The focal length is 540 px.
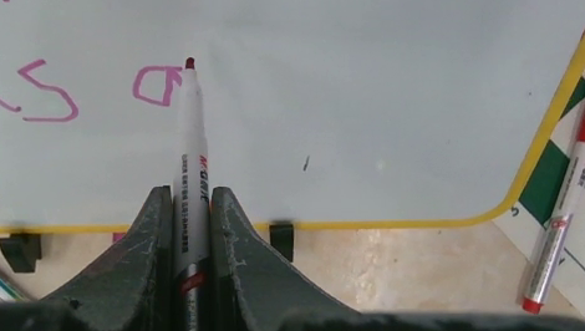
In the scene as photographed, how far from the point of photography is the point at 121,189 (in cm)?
27.1

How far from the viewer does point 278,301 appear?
0.07 meters

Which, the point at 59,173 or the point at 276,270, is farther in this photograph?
the point at 59,173

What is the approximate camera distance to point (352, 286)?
335 mm

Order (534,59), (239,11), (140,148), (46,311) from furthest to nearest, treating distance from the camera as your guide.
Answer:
(140,148) > (534,59) > (239,11) > (46,311)

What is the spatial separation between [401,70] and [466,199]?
0.10 metres

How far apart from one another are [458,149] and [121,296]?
0.21 metres

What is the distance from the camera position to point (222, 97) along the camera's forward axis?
22.4 centimetres

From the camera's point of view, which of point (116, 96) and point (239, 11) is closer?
point (239, 11)

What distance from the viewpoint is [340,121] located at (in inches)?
9.42

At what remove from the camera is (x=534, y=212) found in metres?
0.34

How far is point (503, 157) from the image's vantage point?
264 mm

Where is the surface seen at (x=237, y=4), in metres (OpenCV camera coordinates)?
(-0.020, -0.058, 0.188)

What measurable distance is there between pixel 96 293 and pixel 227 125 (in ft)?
0.55

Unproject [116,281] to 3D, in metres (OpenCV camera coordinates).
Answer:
(-0.026, 0.017, 0.077)

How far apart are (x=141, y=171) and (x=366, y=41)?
0.414 feet

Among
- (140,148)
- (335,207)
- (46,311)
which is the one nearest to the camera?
(46,311)

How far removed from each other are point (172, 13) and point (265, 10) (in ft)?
0.11

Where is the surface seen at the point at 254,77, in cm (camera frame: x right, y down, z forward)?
(-1.6, -3.6, 21.6)

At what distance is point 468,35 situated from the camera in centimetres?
20.6

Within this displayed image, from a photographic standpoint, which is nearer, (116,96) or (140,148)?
(116,96)

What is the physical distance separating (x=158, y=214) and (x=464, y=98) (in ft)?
0.53

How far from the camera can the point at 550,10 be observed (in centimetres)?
20.0
